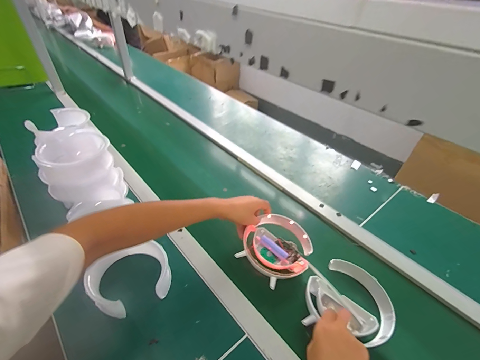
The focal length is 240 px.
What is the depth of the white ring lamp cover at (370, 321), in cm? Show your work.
Opposite edges: (306, 287), (395, 318)
True size: about 18.0 cm
Size in pixels = sqrt((395 - 306)^2 + (318 - 287)^2) = 94 px
Depth = focal length * true size / size in pixels = 240 * 18.0 / 94 = 46.0 cm
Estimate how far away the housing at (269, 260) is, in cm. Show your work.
Opposite edges: (247, 226), (301, 273)
True size: about 15.6 cm
Size in pixels = sqrt((301 - 247)^2 + (273 - 226)^2) = 72 px
Depth = focal length * true size / size in pixels = 240 * 15.6 / 72 = 52.0 cm
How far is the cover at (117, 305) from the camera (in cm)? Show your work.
Opposite edges: (86, 294), (167, 255)
True size: about 17.2 cm
Size in pixels = sqrt((167 - 86)^2 + (294 - 255)^2) = 90 px
Depth = focal length * true size / size in pixels = 240 * 17.2 / 90 = 45.9 cm
